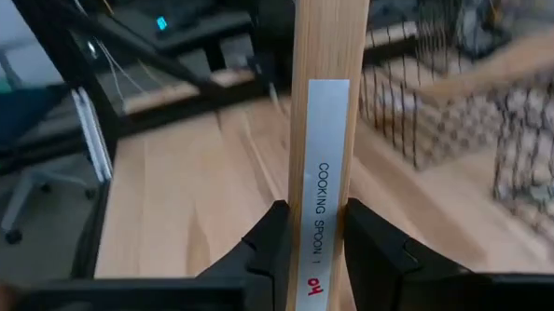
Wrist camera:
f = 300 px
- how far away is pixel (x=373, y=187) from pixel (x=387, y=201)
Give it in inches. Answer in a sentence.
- My estimate is 1.2 inches.
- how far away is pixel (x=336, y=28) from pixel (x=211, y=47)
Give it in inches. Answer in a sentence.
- My estimate is 36.7 inches.
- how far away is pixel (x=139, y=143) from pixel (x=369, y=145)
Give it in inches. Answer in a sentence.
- My estimate is 16.6 inches.
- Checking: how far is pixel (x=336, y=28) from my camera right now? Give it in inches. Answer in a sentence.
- The camera is 3.4 inches from pixel (x=336, y=28).
